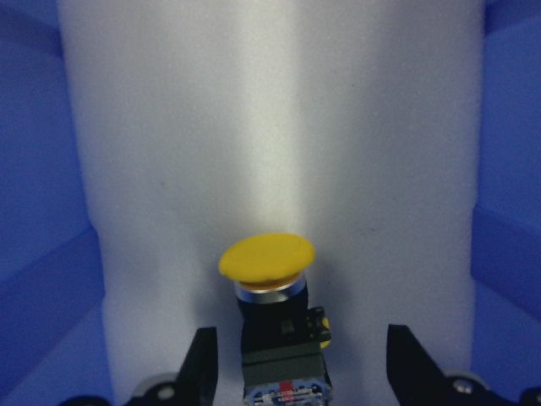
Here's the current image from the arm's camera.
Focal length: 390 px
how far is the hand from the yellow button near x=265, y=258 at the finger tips About 38 mm straight-line.
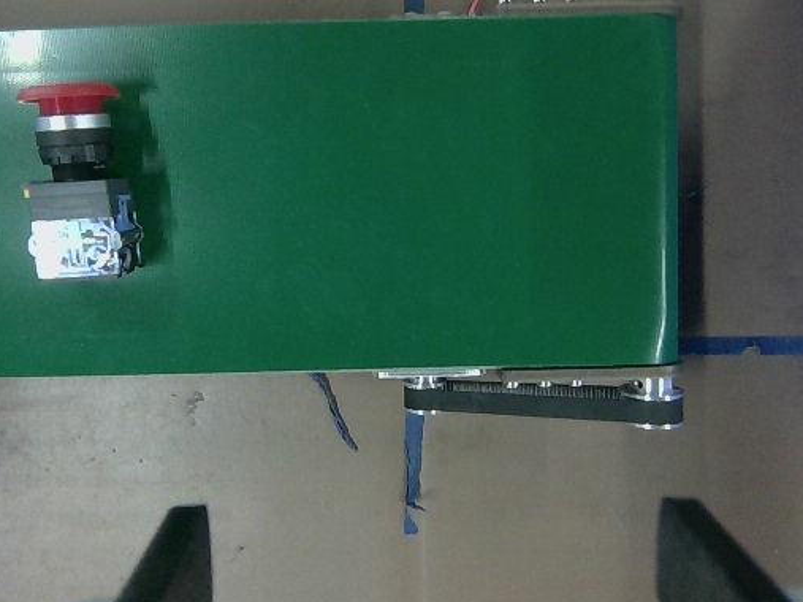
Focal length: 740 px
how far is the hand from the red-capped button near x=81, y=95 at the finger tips About 231 mm straight-line.
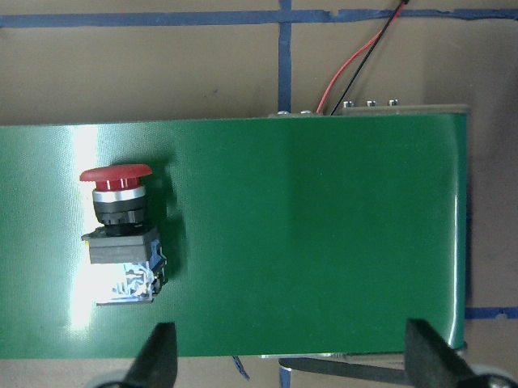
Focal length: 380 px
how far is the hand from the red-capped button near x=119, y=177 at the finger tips About 127 mm straight-line.
